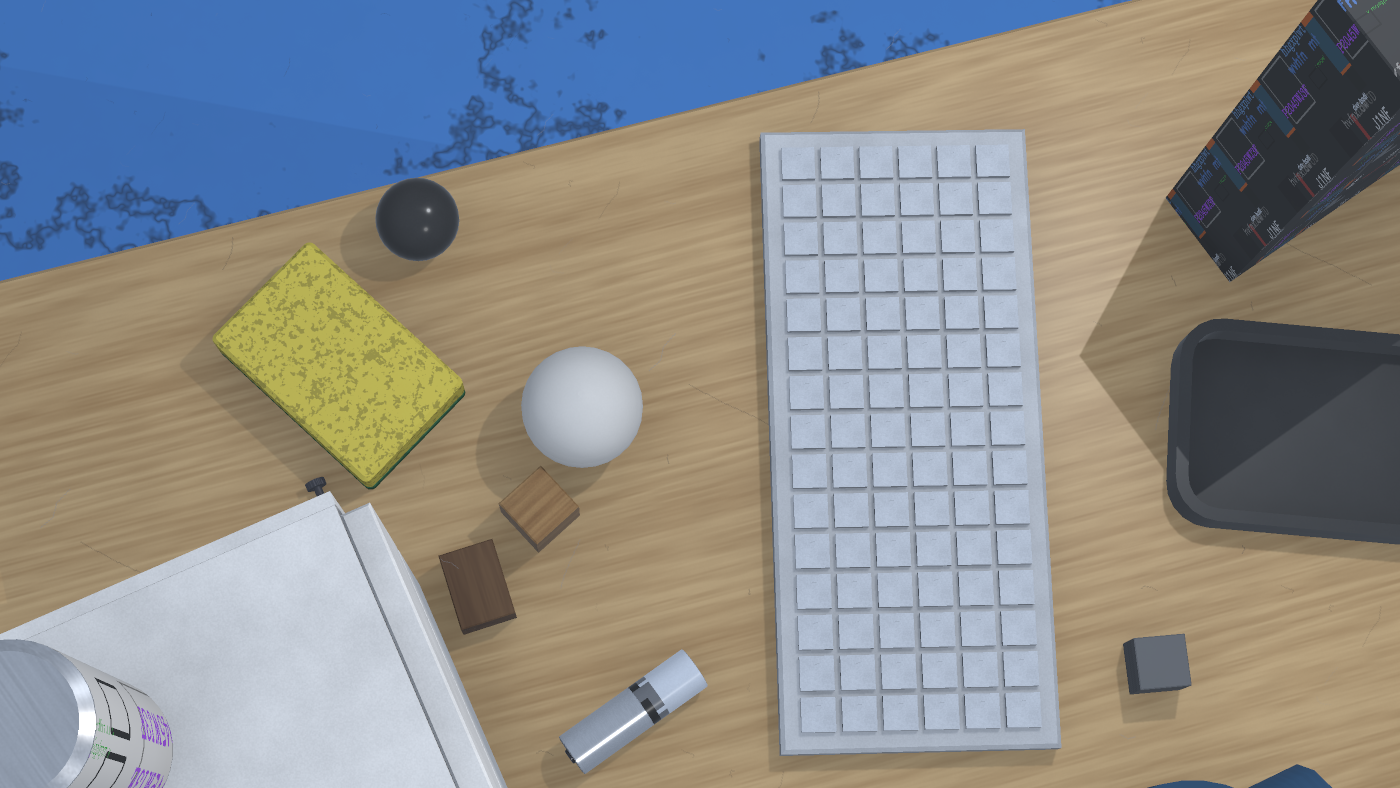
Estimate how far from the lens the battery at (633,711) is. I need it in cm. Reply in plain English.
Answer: 105.5 centimetres from the camera.
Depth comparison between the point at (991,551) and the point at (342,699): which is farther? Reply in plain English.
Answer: The point at (991,551), by depth.
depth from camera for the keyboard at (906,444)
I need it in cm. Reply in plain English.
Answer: Maybe 109.3 centimetres.
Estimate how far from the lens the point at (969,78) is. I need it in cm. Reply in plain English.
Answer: It's 115.0 centimetres away.
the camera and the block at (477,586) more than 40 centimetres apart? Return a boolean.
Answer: true
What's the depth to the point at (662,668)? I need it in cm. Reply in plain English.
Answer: 106.3 centimetres.
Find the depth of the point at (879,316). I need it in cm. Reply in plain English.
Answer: That's 110.4 centimetres.
